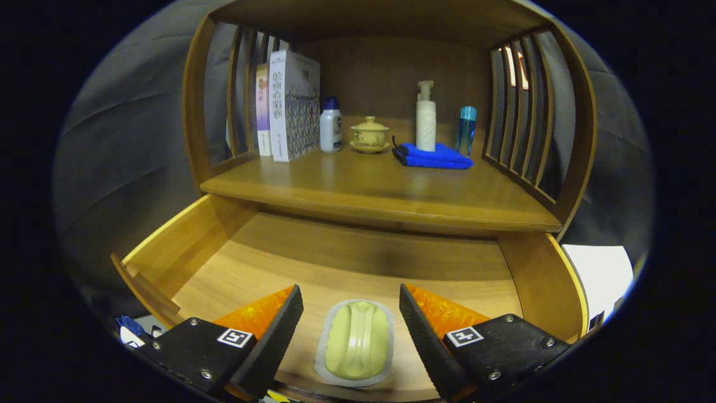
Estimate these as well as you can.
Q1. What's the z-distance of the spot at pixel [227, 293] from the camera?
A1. approximately 20.3 cm

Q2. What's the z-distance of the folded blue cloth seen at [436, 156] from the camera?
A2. approximately 34.5 cm

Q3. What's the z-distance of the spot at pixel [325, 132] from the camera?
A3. approximately 38.5 cm

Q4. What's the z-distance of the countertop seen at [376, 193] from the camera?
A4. approximately 24.1 cm

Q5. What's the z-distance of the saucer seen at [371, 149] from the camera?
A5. approximately 40.3 cm

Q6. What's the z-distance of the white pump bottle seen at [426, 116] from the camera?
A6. approximately 38.0 cm

